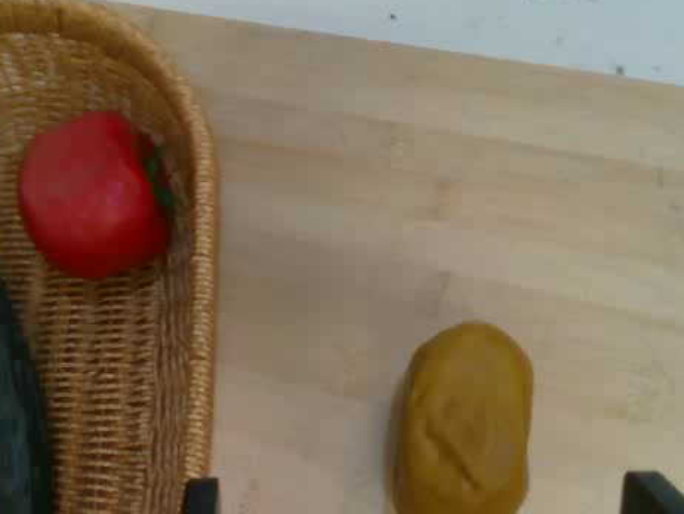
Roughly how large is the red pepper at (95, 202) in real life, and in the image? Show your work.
Real size: about 7.1 cm
Endpoints: (69, 122), (119, 272)
Size in pixels = sqrt((119 - 69)^2 + (272 - 122)^2) = 158 px
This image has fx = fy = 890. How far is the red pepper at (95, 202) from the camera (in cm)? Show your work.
Depth = focal length * real size / size in pixels = 890 * 7.1 / 158 = 40.0 cm
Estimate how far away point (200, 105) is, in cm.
38.5
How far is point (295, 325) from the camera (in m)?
0.425
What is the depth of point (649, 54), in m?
0.432
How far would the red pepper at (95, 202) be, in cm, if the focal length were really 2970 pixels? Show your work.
Depth = focal length * real size / size in pixels = 2970 * 7.1 / 158 = 133.5 cm
